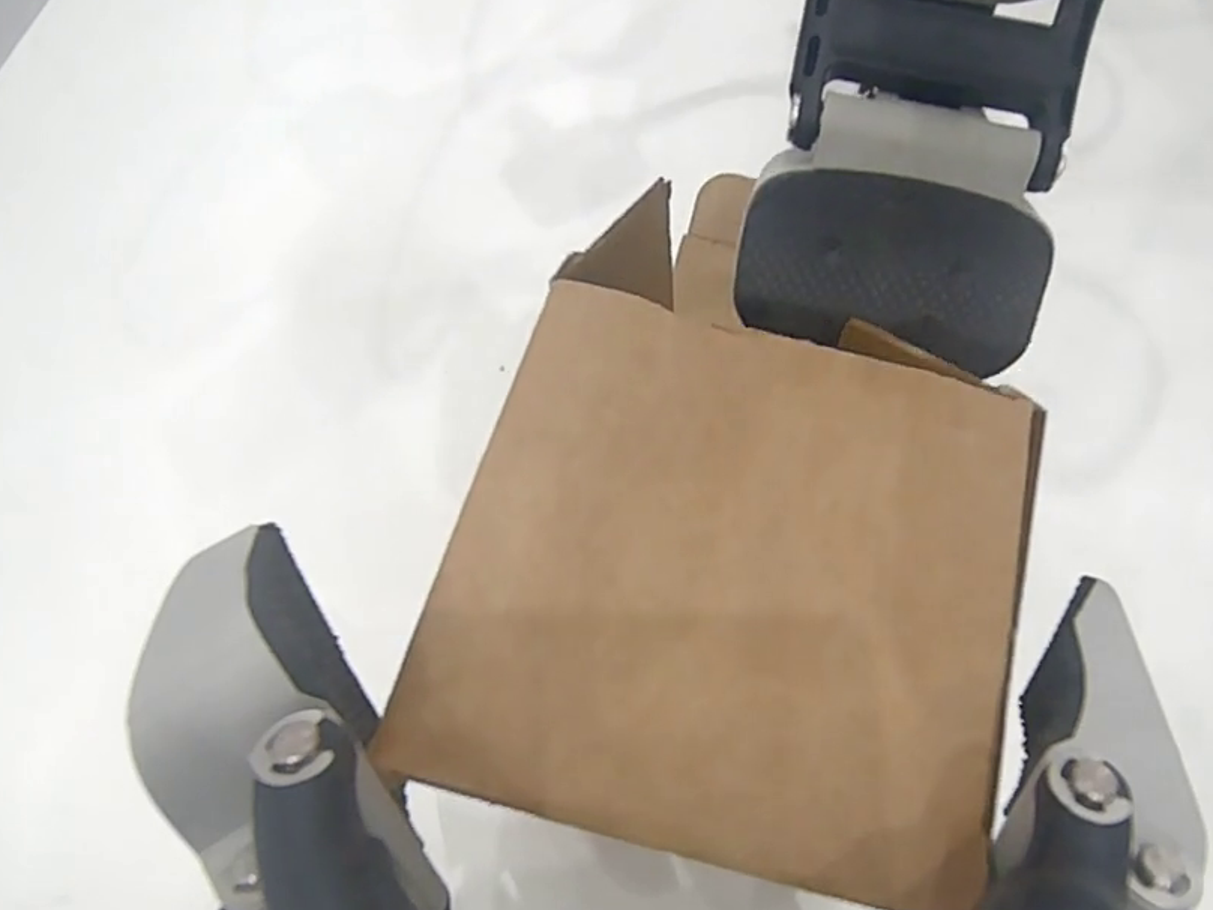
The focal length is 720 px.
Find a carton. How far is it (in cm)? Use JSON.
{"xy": [748, 494], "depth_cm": 10.1}
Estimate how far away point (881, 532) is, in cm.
10.4
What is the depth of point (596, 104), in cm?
23.7
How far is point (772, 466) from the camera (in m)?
0.103
